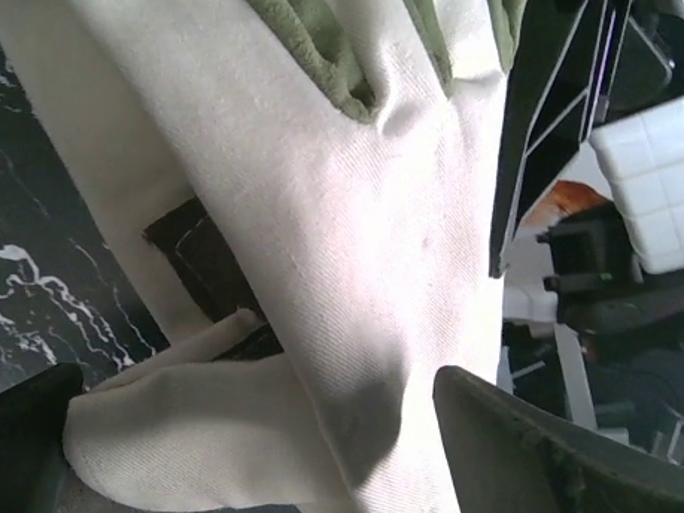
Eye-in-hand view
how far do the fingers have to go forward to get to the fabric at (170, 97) 0.7 cm
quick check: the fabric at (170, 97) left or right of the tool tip left
